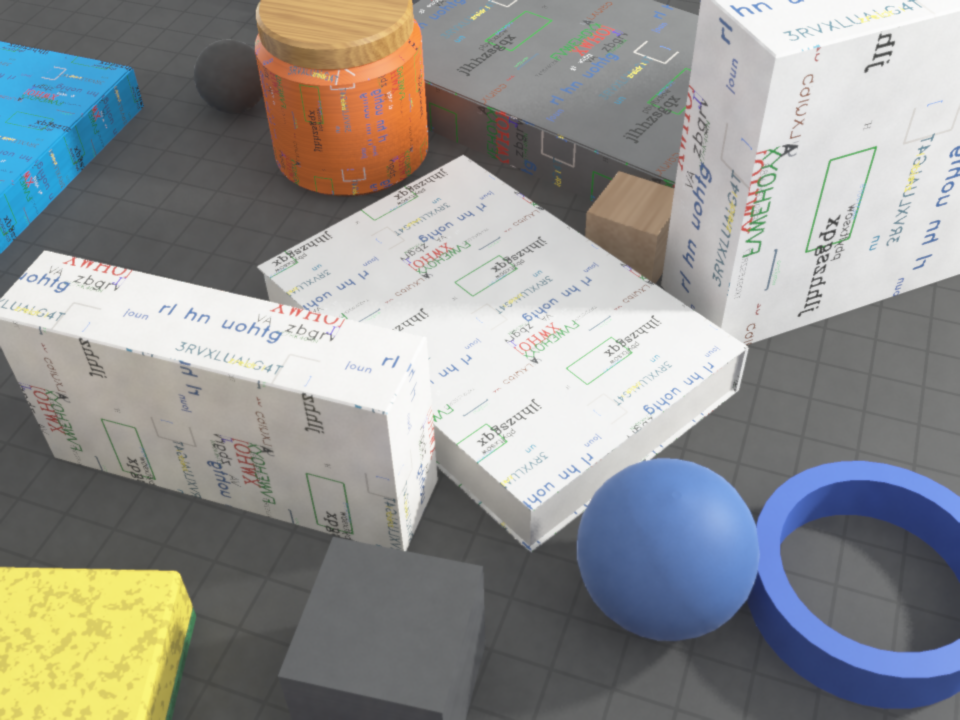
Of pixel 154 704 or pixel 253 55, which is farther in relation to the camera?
pixel 253 55

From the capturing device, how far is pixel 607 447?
444 millimetres

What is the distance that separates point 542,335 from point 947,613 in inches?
7.83

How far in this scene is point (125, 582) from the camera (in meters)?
0.403

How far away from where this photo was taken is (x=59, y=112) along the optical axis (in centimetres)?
61.9

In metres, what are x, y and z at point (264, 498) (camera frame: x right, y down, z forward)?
(-0.089, 0.057, 0.449)

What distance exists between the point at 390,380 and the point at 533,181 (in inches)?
9.99

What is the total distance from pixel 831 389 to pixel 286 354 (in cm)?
25.4

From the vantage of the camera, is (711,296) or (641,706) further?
(711,296)

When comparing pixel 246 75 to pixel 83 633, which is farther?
pixel 246 75

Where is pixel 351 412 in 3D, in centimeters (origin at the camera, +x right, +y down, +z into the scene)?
(-4.5, 1.9, 38.7)

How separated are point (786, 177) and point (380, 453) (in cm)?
20.2

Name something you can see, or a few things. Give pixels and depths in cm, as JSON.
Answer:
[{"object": "ball", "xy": [668, 549], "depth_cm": 37.4}, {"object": "cube", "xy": [633, 223], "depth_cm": 52.8}]

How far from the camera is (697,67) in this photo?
45.6 cm

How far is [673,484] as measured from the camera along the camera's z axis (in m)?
0.386

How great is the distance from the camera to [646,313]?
1.630ft

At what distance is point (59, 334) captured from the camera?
411 millimetres

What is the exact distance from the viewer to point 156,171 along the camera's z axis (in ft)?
2.051
